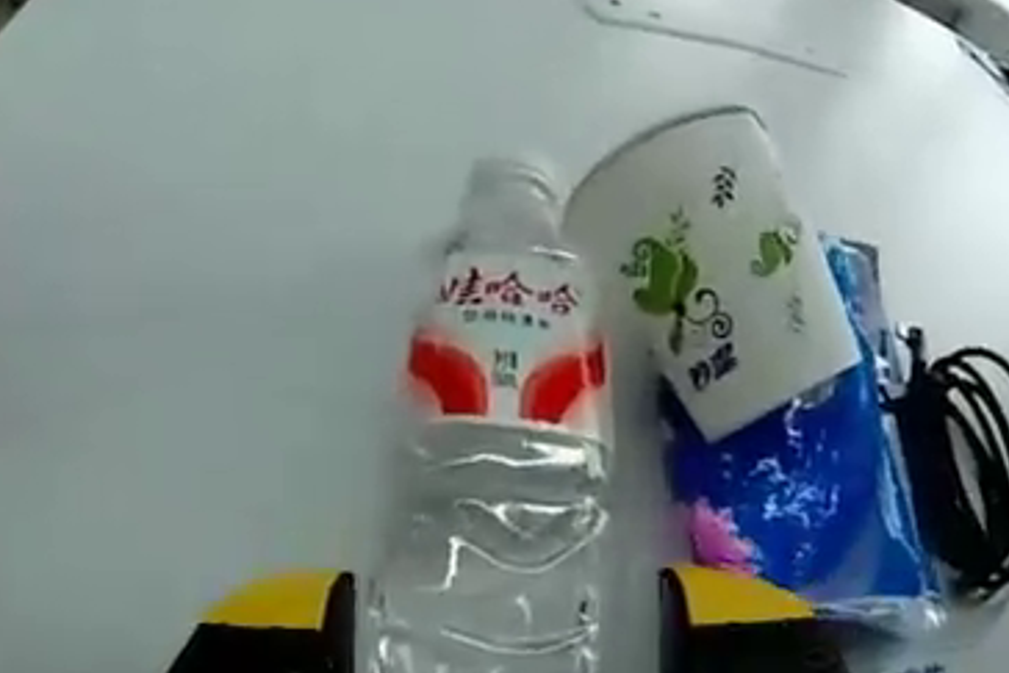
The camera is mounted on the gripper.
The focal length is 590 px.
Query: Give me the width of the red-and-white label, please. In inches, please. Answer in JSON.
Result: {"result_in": 1.6}
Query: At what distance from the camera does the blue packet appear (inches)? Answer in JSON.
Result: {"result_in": 6.0}
